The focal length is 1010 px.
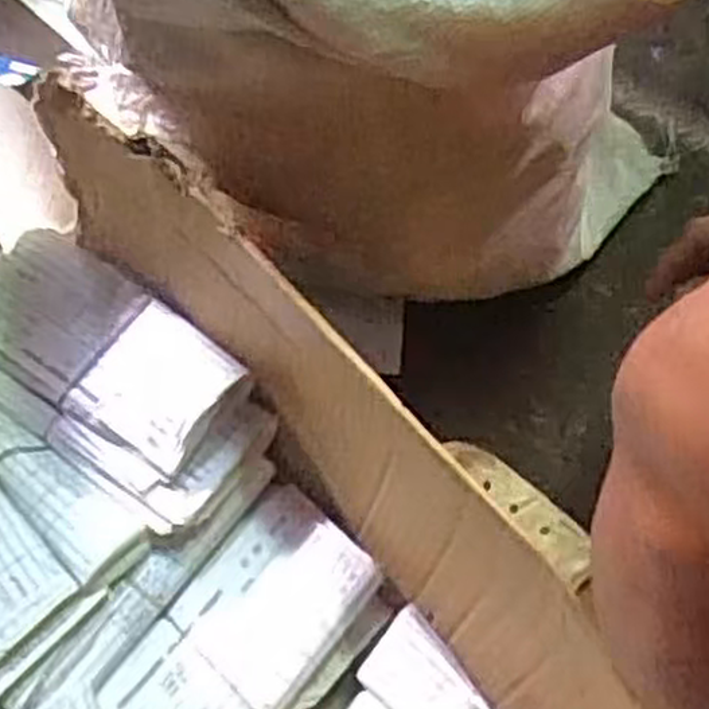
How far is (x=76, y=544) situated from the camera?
0.627 m

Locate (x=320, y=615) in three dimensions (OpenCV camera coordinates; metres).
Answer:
(-0.019, 0.152, 0.630)

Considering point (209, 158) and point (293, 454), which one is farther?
point (293, 454)

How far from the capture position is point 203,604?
64.2cm

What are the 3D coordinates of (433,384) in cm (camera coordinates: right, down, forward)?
(6.1, 2.1, 76.7)

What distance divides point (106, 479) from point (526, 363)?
12.90 inches

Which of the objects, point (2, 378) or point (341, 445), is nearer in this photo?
point (341, 445)

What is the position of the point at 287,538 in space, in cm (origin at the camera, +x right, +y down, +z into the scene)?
(-4.0, 11.1, 64.5)

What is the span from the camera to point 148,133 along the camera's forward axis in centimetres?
55.9

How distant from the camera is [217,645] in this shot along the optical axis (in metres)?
0.631

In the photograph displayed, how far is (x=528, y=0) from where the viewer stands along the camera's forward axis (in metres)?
0.431

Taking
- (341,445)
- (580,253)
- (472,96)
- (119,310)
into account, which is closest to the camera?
(472,96)

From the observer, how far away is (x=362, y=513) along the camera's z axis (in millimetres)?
636

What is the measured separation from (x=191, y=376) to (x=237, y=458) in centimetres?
5.7

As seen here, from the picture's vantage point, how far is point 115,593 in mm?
634

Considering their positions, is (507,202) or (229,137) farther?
(507,202)

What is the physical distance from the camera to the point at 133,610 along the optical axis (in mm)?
636

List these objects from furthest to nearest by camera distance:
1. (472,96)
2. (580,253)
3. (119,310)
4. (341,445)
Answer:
(580,253) → (119,310) → (341,445) → (472,96)

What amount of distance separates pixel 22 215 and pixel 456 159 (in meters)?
0.309

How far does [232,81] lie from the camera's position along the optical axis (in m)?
0.510

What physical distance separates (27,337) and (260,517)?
0.196 metres

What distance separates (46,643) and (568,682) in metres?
0.295

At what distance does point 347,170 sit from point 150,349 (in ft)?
0.574
